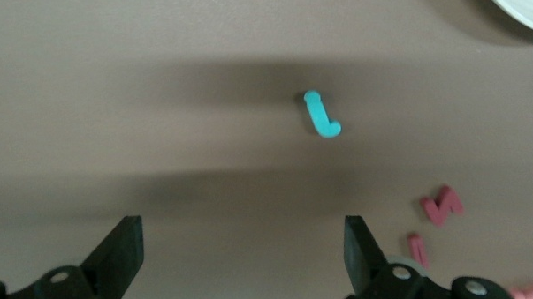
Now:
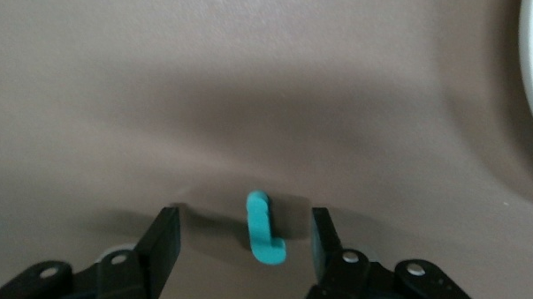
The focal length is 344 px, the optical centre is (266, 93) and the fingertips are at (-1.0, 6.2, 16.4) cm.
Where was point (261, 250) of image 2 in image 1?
[323, 128]
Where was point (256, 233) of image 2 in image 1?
[318, 118]
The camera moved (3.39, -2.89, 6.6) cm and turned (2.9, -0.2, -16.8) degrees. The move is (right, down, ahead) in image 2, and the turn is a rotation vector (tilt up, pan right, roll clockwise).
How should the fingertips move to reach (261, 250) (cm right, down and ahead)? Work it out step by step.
In image 1: (323, 128)
Lens distortion: small
With the camera's turn undone = (323, 128) rotated by (-2.9, 0.2, 16.8) degrees = (309, 161)
Shift in y = 161 - 250 = -89 px
Pixels from centre = 161 - 93 = 68 px
Depth = (focal length × move down - pixels from centre × move ahead) / shift = (344 × (-2.89) - 68 × 6.6) / (-89) = (-994.16 - 448.8) / (-89) = -1442.96 / (-89) = 16.2 cm
Right of the camera = (x - centre x) × depth / focal length = (261 - 266) × 16.2 / 344 = -0.2 cm
Down from the camera = (y - centre y) × depth / focal length = (250 - 93) × 16.2 / 344 = 7.4 cm
Offset = (right, down, depth) - fingertips = (-0.2, 7.4, 16.2) - (-1.0, 6.2, 16.4) = (0.8, 1.2, -0.2) cm
Between the fingers? maybe
